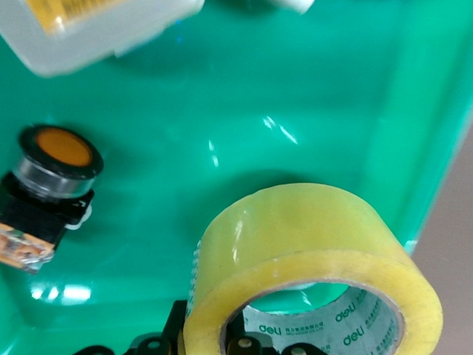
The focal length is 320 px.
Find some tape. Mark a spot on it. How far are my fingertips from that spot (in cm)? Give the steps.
Where the fingertips would meet: pixel (208, 318), depth ≈ 16.4 cm
Tape: pixel (289, 235), depth ≈ 11.8 cm
Forward = object depth - fingertip depth = 11.8 - 16.4 = -4.6 cm
Right of the fingertips ≈ 3.3 cm
Down from the fingertips ≈ -4.9 cm
Total distance = √(forward² + right² + down²) = √((-4.6)² + 3.3² + (-4.9)²) = 7.5 cm
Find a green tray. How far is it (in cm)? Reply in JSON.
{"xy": [352, 94], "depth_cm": 15.7}
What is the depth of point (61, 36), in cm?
8.9
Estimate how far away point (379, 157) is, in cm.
17.5
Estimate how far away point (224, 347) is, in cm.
13.5
